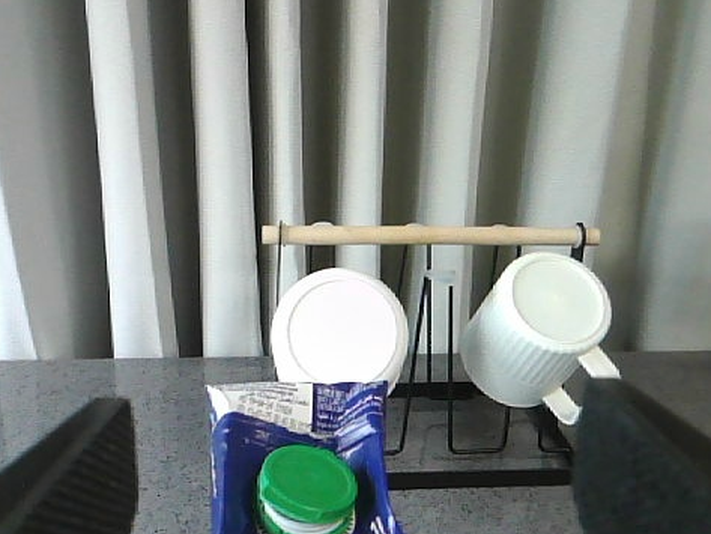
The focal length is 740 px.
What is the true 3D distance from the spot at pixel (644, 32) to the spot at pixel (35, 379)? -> My estimate is 622 millimetres.
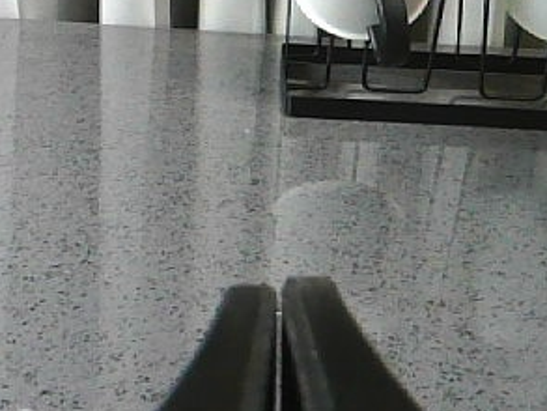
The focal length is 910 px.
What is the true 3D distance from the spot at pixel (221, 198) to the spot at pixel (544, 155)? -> My estimate is 203 millimetres.
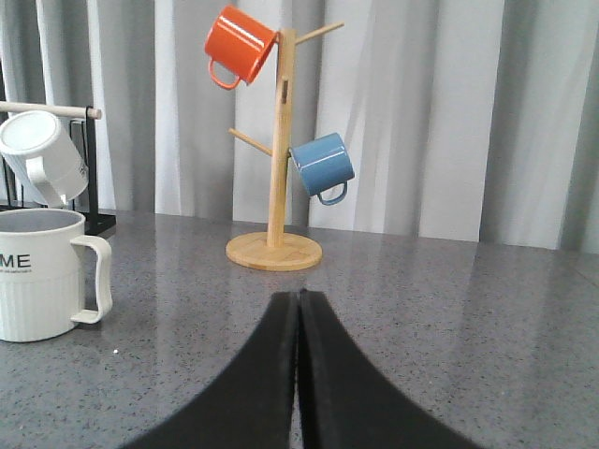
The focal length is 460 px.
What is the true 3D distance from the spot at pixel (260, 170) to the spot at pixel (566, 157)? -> My estimate is 475 millimetres.
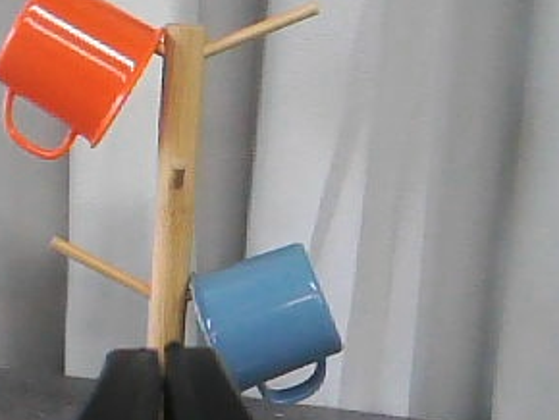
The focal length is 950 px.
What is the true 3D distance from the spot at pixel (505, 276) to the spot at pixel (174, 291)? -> My estimate is 267 millimetres.
